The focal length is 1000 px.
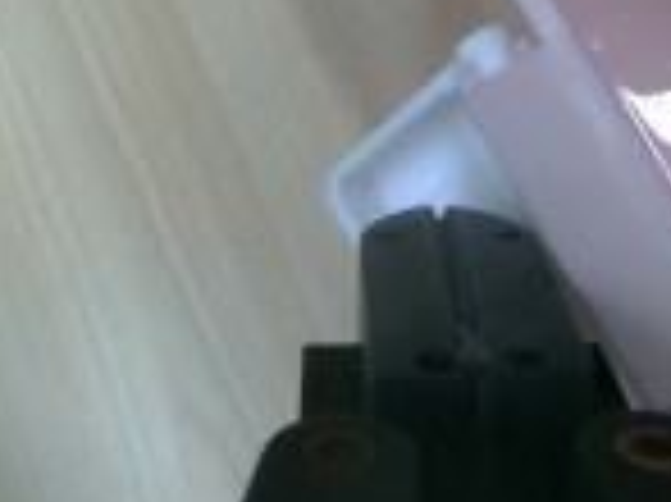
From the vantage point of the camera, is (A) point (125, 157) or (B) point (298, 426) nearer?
(B) point (298, 426)

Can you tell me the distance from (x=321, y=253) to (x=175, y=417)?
5.1 cm

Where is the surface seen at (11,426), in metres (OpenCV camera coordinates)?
(-0.077, 0.042, 0.239)

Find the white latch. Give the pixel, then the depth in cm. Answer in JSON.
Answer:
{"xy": [417, 162], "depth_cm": 12.9}

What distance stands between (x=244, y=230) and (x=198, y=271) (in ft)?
0.05

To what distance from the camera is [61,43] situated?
0.24 meters

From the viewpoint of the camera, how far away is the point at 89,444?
233mm

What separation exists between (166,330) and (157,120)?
0.05 m

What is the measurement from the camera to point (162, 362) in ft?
0.75

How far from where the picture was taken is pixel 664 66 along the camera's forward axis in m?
0.20

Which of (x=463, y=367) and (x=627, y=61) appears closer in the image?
(x=463, y=367)

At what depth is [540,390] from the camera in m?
0.08

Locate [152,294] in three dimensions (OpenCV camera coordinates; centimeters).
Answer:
(-4.2, 1.0, 23.1)

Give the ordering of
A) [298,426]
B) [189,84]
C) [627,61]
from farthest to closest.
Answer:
[189,84]
[627,61]
[298,426]

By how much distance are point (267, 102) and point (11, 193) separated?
68mm

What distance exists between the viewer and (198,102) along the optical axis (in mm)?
231

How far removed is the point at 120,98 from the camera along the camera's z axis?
237 millimetres

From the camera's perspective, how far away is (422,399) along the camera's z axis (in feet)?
0.27
